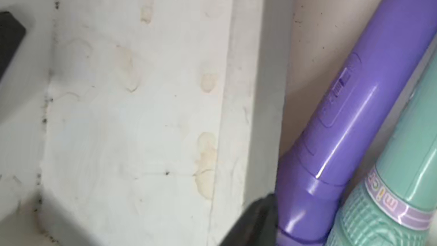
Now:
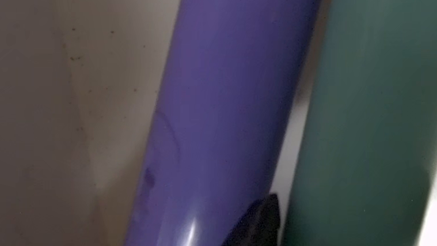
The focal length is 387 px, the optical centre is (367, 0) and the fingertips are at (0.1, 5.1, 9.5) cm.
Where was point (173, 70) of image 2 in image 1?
[370, 38]
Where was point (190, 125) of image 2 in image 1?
[373, 65]
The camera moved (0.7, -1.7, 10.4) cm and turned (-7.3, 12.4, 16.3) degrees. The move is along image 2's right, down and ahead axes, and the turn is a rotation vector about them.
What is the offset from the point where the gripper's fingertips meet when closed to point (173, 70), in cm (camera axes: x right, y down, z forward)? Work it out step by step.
In image 1: (370, 38)
Lens distortion: small
Corrected for the turn = (370, 38) rotated by (7.3, -12.4, -16.3) degrees = (290, -1)
Parallax in x = 290 - 173 = 117 px
Pixels from centre = 290 - 367 = -77 px
Depth = (focal length × move right - pixels from centre × move ahead) / parallax = (387 × 0.7 - (-77) × 10.4) / 117 = (270.9 - (-800.8)) / 117 = 1071.7 / 117 = 9.2 cm
Right of the camera ≈ -4.6 cm
Down from the camera ≈ 1.5 cm
Offset = (right, down, depth) - fingertips = (-4.6, 1.5, 9.2) - (0.1, 5.1, 9.5) = (-4.7, -3.6, -0.3) cm
Would the fingertips close on that exact spot? no
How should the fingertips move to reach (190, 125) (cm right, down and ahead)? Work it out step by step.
In image 1: (373, 65)
Lens distortion: small
Corrected for the turn = (373, 65) rotated by (7.3, -12.4, -16.3) degrees = (301, 24)
Parallax in x = 301 - 190 = 111 px
Pixels from centre = 301 - 367 = -66 px
Depth = (focal length × move right - pixels from centre × move ahead) / parallax = (387 × 0.7 - (-66) × 10.4) / 111 = (270.9 - (-686.4)) / 111 = 957.3 / 111 = 8.6 cm
Right of the camera ≈ -3.9 cm
Down from the camera ≈ 2.6 cm
Offset = (right, down, depth) - fingertips = (-3.9, 2.6, 8.6) - (0.1, 5.1, 9.5) = (-4.0, -2.5, -0.9) cm
Would the fingertips close on that exact spot? no
